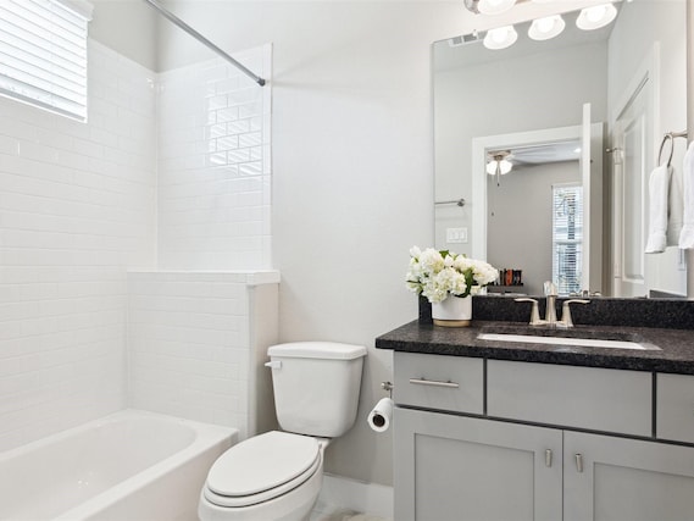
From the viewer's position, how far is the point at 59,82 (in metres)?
2.07

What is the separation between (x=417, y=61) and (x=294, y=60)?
66 centimetres

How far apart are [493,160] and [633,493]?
4.11ft

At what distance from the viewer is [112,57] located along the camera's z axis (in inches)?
91.8

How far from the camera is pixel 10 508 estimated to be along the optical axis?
1716 mm

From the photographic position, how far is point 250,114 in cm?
233

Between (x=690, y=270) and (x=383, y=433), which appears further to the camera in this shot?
(x=383, y=433)

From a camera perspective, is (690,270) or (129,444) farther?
(129,444)

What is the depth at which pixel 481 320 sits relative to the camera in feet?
5.87

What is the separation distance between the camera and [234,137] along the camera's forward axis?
2370 millimetres

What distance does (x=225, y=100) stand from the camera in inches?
94.4

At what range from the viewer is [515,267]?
5.86ft

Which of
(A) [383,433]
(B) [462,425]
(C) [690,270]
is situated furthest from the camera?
(A) [383,433]

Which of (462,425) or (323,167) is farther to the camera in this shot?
(323,167)

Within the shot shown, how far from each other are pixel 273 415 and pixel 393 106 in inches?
64.1

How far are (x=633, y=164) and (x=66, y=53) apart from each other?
2559 mm

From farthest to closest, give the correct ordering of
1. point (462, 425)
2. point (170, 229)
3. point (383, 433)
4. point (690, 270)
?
point (170, 229), point (383, 433), point (690, 270), point (462, 425)

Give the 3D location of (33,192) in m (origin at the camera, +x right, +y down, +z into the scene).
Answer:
(-1.40, -0.30, 1.95)

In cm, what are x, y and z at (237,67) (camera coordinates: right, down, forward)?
(-54, -95, 215)

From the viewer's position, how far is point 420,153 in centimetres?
195

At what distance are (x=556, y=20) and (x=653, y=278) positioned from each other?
3.52ft

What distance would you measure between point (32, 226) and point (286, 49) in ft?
4.82

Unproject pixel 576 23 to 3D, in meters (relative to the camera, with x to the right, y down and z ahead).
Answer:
(0.90, -0.93, 1.70)
